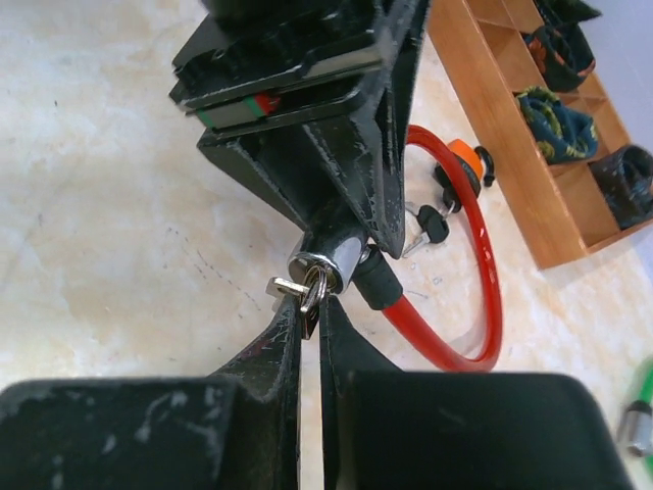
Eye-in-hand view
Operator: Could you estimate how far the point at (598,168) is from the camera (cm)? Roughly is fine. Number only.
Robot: 42
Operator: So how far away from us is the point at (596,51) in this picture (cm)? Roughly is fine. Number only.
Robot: 53
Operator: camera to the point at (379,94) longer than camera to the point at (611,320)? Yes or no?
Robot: no
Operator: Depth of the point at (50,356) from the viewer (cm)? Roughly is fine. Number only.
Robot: 17
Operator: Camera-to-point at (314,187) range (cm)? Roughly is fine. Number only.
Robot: 17
